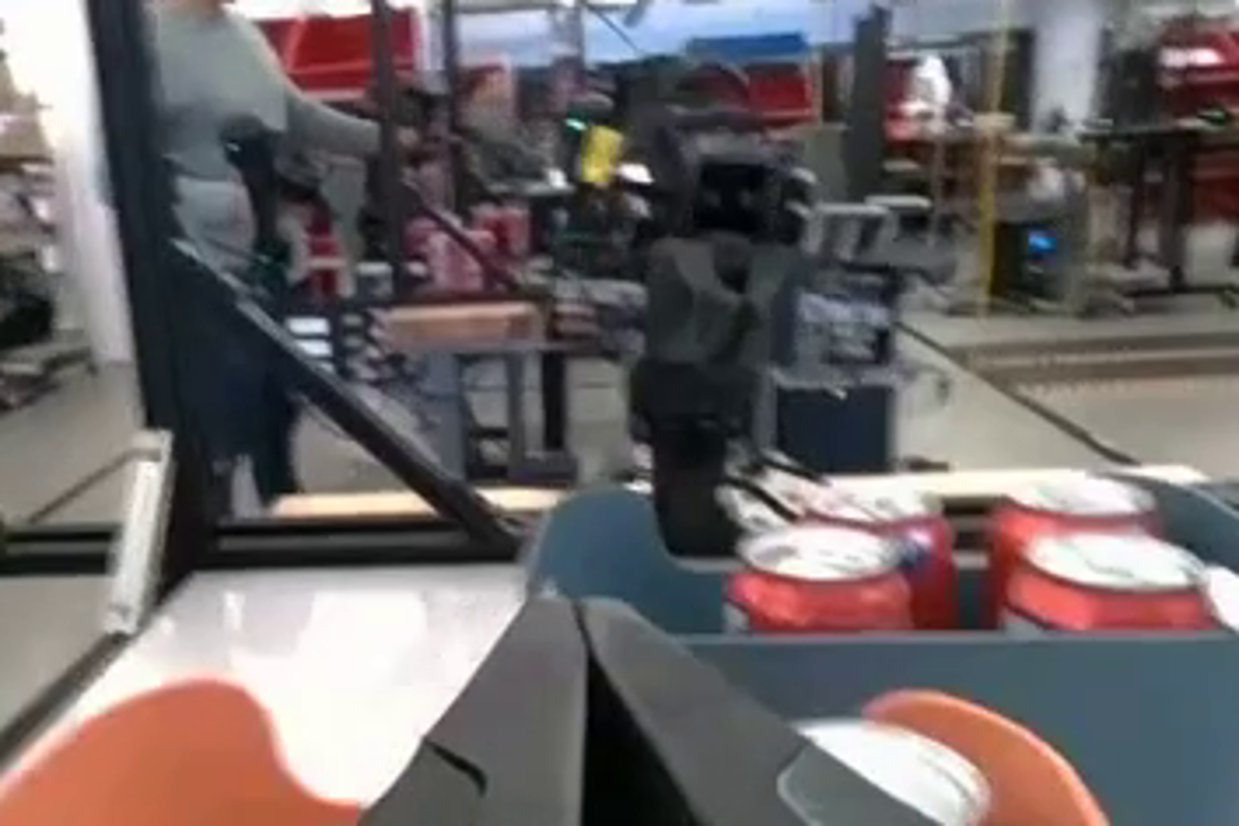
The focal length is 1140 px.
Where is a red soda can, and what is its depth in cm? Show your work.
Pixel: (894, 512)
Endpoints: (846, 486), (956, 593)
Size in pixels = √((956 − 846)² + (593 − 486)²) = 153 px
Physical size ≈ 6.3 cm
Depth = focal length × physical size / size in pixels = 1140 × 6.3 / 153 = 46.9 cm
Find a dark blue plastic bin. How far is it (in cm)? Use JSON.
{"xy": [1174, 715], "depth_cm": 35.7}
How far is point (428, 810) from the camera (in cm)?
6.7
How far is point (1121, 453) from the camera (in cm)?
375.3
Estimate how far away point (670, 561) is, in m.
0.552
